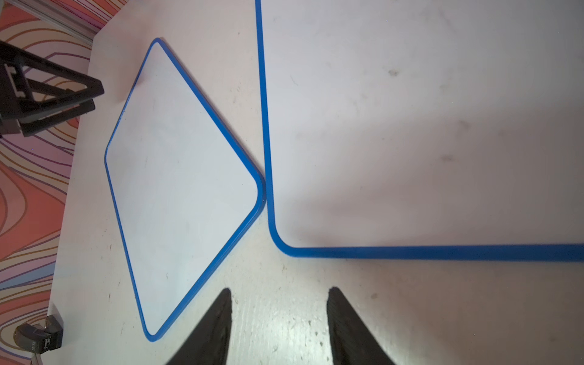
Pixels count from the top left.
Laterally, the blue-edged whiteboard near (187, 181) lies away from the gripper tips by 0.10 metres to the left.
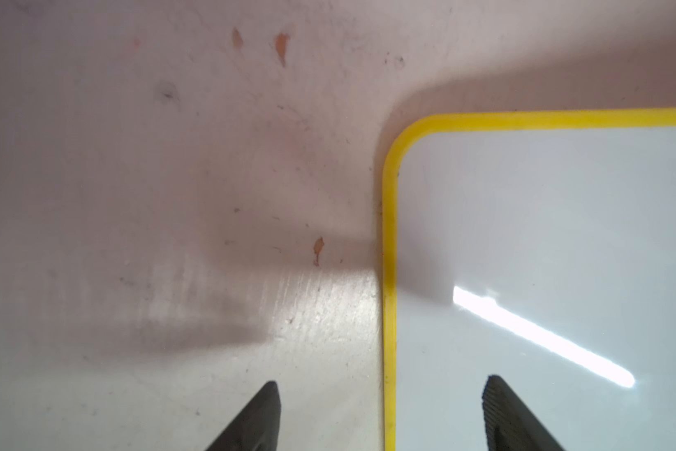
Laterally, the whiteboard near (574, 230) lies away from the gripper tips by 0.11 metres to the right.
